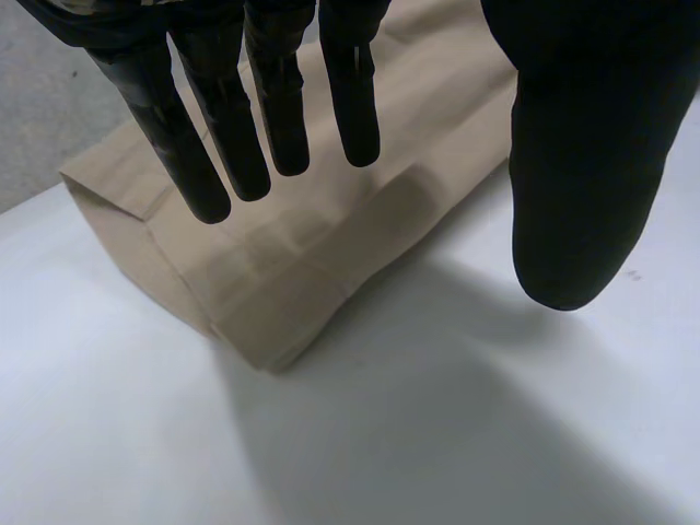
Operator: Say how far pixel (43, 149) is from pixel (85, 118). Report lengths in centimetres. Answer in JSON.
Robot: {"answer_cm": 6.5}
Operator: distance camera pixel (43, 149)
Report lengths in centimetres. Answer in JSON.
Robot: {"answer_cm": 53.9}
Operator: Tell me the distance from the viewpoint to pixel (15, 164). Report lengths in centimetres. Answer in JSON.
Robot: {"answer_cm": 53.3}
